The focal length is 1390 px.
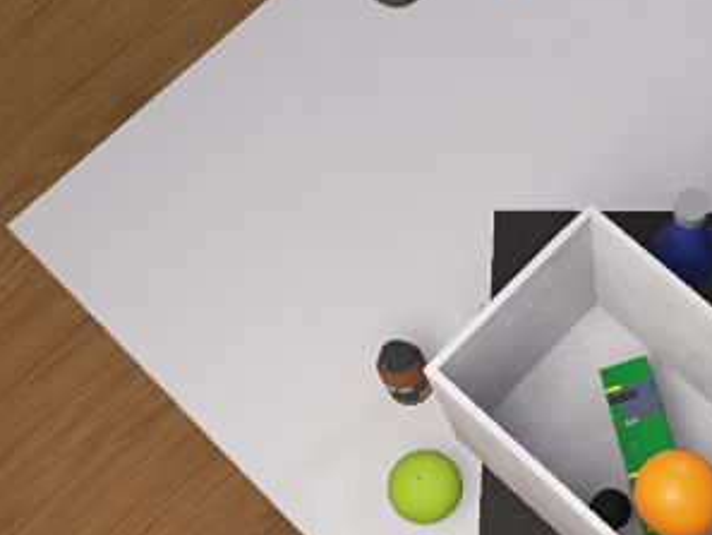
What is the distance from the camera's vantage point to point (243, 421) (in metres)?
1.394

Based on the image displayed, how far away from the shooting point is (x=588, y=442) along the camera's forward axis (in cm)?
131.6

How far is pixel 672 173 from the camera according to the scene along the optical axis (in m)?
1.406

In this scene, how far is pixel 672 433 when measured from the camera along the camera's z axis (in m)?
1.304
